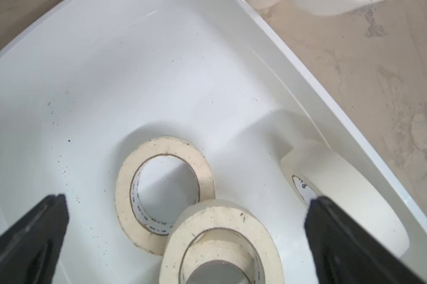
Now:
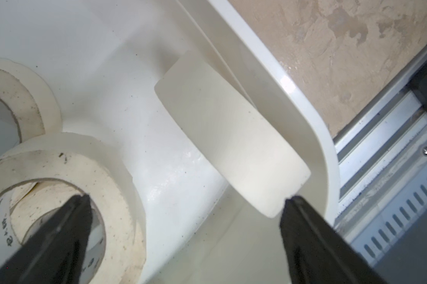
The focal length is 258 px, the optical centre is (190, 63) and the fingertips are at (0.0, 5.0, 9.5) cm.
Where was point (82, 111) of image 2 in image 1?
[227, 187]
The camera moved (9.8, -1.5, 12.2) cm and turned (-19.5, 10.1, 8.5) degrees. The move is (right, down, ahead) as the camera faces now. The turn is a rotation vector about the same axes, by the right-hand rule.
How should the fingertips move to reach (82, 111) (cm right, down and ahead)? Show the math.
In image 1: (227, 187)
Lens distortion: small
With the camera's turn undone = (227, 187) rotated by (19.5, -10.1, -8.5) degrees = (190, 87)
Shift in x = 190 - 82 = 108 px
Pixels from centre = 190 - 190 = 0 px
Depth = (focal length × move right - pixels from centre × move ahead) / shift = (258 × 9.8 - 0 × 12.2) / 108 = (2528.4 - 0) / 108 = 2528.4 / 108 = 23.4 cm
Right of the camera ≈ -9.8 cm
Down from the camera ≈ 4.0 cm
From the fingertips = (right, down, depth) - fingertips = (-9.8, 4.0, 23.4) - (0.0, 5.0, 9.5) = (-9.8, -1.0, 13.9) cm
Is that point where the fingertips would close? no
